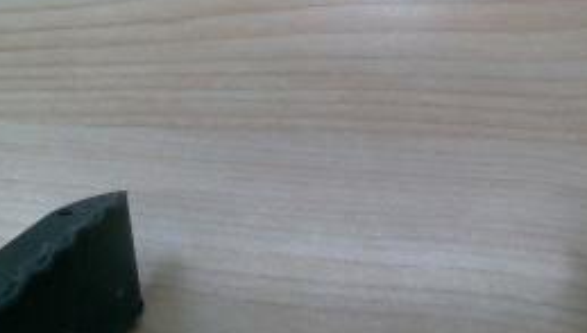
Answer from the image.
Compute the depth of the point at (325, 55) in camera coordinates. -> 0.124m
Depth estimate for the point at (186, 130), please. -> 0.116m
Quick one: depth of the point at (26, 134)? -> 0.119m
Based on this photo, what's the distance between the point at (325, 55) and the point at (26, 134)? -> 0.073m
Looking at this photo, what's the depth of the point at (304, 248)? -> 0.101m
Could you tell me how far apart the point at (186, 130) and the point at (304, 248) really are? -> 0.040m
